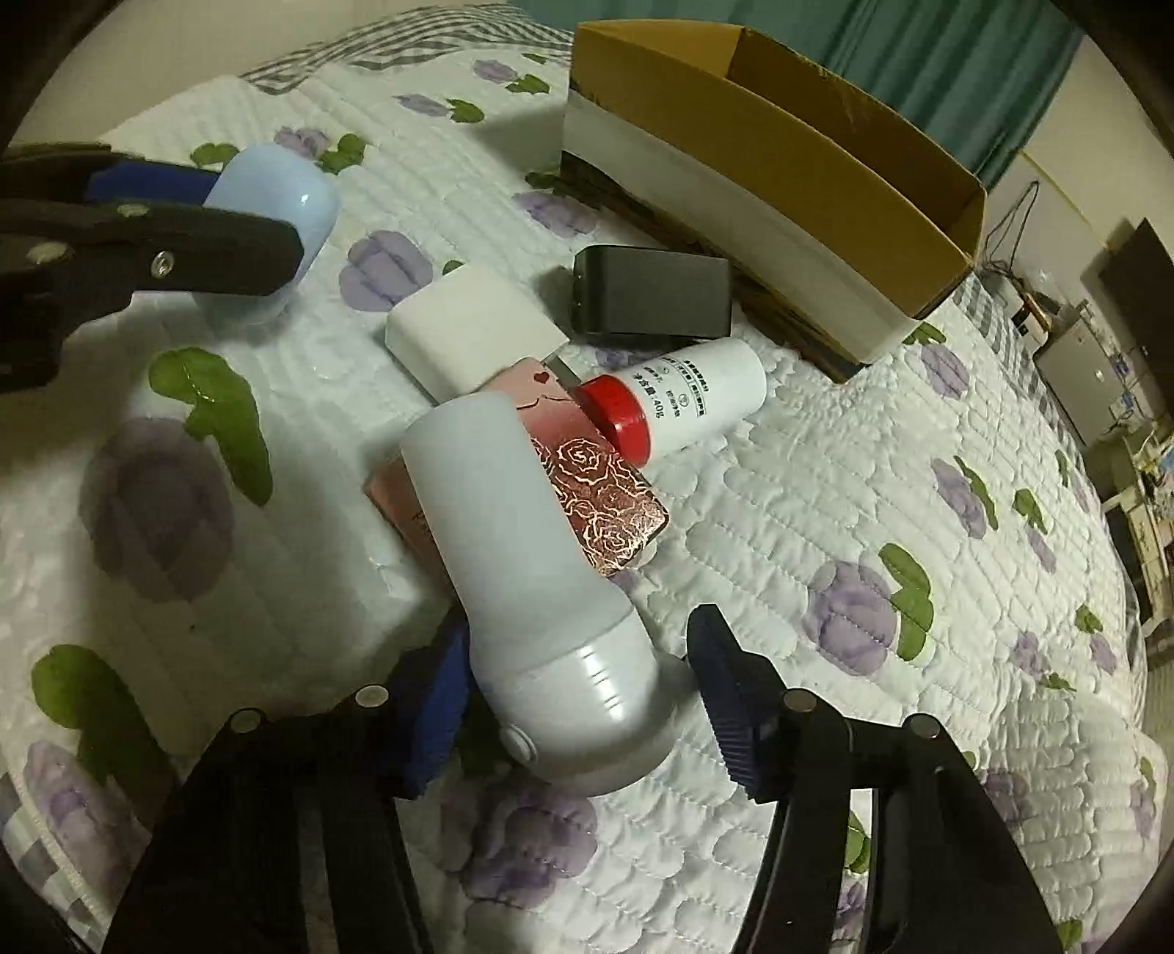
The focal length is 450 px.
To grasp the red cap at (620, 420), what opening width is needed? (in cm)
1.5 cm

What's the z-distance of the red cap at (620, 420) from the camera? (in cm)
14.3 cm

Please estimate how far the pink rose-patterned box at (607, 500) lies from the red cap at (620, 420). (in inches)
1.1 in

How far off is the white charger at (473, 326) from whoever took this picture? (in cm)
14.6 cm

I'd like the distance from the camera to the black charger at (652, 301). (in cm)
17.0 cm

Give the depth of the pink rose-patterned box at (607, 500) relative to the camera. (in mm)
134 mm

